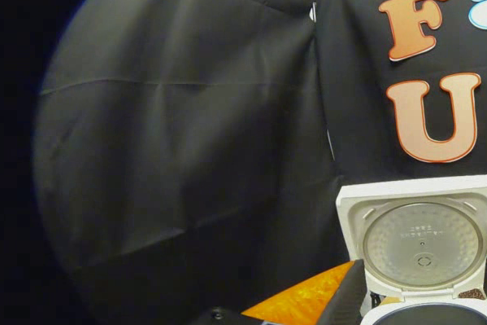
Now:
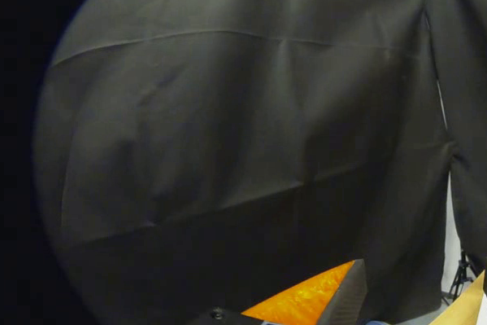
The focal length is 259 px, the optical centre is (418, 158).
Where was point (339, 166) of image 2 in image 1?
[220, 211]
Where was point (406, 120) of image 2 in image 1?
[288, 157]
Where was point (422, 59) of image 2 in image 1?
[306, 90]
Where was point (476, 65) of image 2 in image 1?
[361, 95]
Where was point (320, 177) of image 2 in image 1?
[203, 224]
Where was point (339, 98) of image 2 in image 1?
[214, 141]
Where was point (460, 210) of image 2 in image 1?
hidden
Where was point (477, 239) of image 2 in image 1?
hidden
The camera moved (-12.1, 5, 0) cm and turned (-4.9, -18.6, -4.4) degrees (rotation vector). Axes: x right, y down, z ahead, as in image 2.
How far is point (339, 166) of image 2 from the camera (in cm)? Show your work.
Same point in image 1: (220, 211)
Lens distortion: too large to triangulate
Depth by eye ≈ 68.8 cm
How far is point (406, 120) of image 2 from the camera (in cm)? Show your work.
Same point in image 1: (288, 157)
Lens distortion: too large to triangulate
Depth by eye ≈ 93.8 cm
